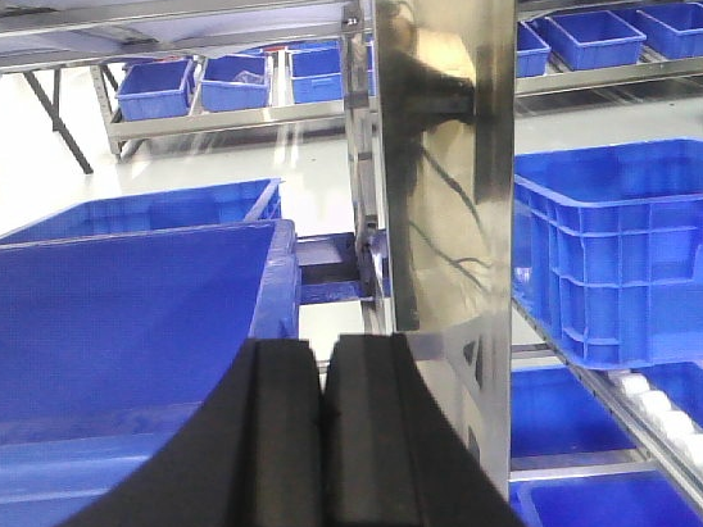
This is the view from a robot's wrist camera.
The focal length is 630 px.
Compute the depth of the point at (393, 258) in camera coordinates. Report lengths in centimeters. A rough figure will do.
20cm
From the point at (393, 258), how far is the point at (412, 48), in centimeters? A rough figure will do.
6cm
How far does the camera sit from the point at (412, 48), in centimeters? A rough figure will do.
17cm
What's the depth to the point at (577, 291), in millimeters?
593mm
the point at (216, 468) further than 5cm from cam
yes
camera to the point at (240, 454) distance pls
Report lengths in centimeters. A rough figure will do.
8cm
